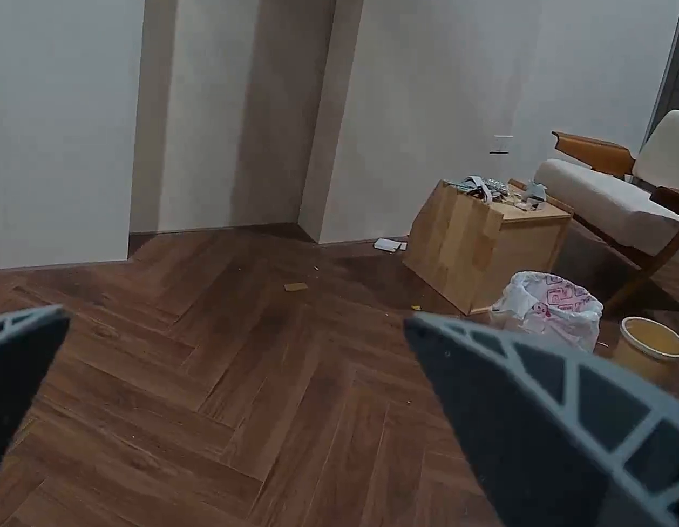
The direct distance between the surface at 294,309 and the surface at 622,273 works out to 1.68m.
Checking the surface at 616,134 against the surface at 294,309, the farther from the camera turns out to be the surface at 616,134.
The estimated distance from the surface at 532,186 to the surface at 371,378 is 0.96m.
